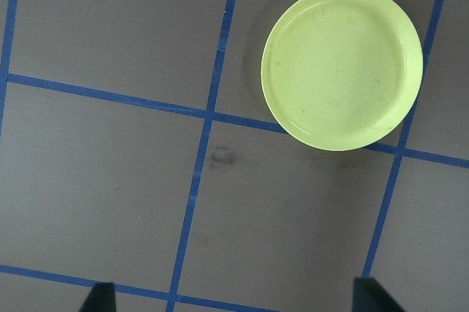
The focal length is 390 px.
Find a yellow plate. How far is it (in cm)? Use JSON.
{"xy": [343, 58], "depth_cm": 45.2}
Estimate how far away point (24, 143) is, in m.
0.47
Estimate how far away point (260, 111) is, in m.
0.46
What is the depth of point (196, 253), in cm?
49.1
